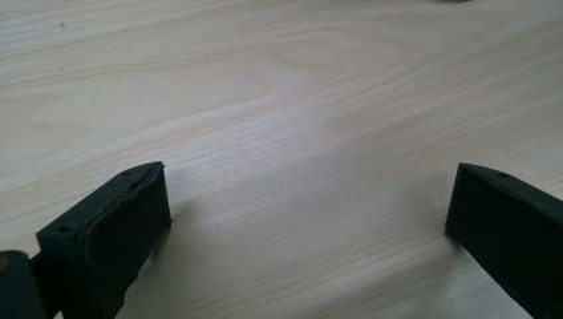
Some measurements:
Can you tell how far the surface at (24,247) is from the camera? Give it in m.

Approx. 0.097 m

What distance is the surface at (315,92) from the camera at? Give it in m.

Approx. 0.124 m

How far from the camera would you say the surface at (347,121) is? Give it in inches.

Approx. 4.6 in

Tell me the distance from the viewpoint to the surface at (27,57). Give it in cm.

Approx. 13.2 cm

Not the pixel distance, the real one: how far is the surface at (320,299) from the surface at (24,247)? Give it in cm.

Approx. 10.1 cm

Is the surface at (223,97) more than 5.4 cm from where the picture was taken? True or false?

True

